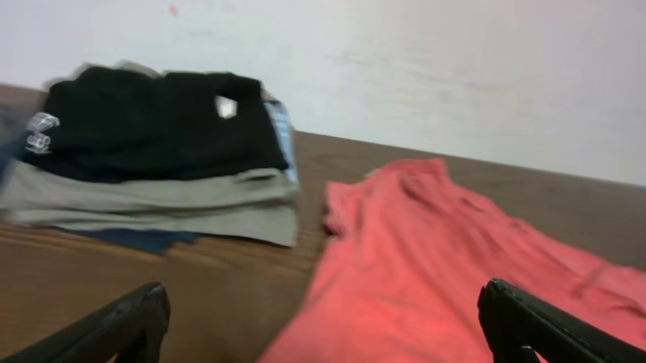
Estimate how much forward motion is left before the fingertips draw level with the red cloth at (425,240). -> 258 millimetres
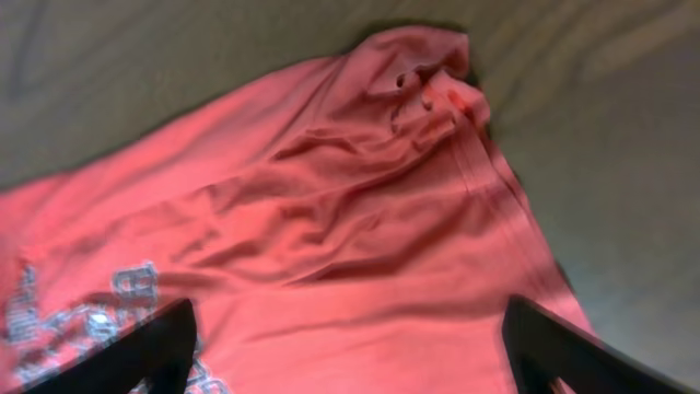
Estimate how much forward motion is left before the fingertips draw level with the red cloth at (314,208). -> 188 millimetres
